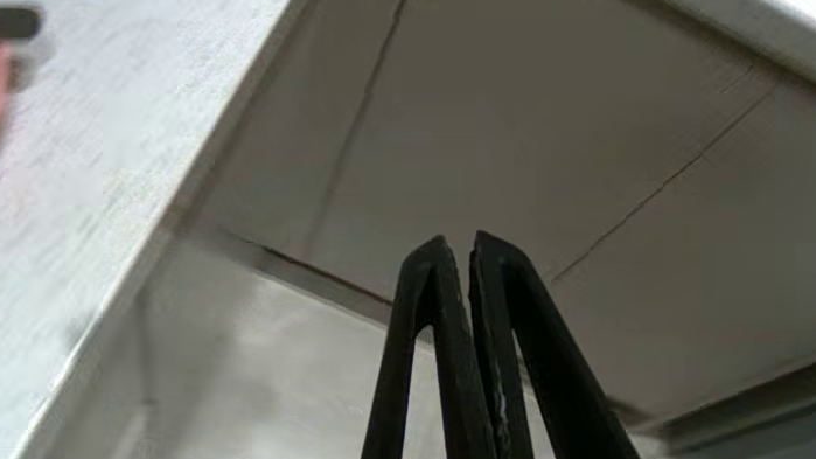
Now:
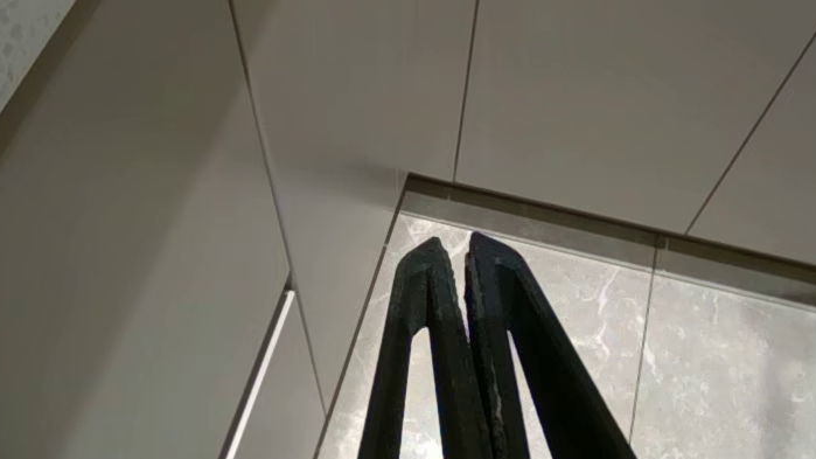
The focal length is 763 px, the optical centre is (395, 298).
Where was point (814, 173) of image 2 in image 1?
[585, 325]
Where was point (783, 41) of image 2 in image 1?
[568, 242]
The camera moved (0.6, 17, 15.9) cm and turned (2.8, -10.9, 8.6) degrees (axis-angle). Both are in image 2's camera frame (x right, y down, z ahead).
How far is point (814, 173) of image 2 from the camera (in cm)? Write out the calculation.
In image 1: (585, 325)
Lens distortion: small
Corrected for the turn = (585, 325) rotated by (-2.8, 10.9, -8.6) degrees = (754, 323)
Shift in y = 323 - 173 = 150 px
Pixels from centre = 323 - 298 = 25 px
Depth = (focal length * move down - pixels from centre * move ahead) / shift = (763 * 17 - 25 * 15.9) / 150 = (12971 - 397.5) / 150 = 12573.5 / 150 = 83.8 cm
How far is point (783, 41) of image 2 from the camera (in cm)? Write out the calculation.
In image 1: (568, 242)
Lens distortion: small
Corrected for the turn = (568, 242) rotated by (-2.8, 10.9, -8.6) degrees = (720, 239)
Shift in y = 239 - 41 = 198 px
Pixels from centre = 239 - 298 = -59 px
Depth = (focal length * move down - pixels from centre * move ahead) / shift = (763 * 17 - (-59) * 15.9) / 198 = (12971 - (-938.1)) / 198 = 13909.1 / 198 = 70.2 cm
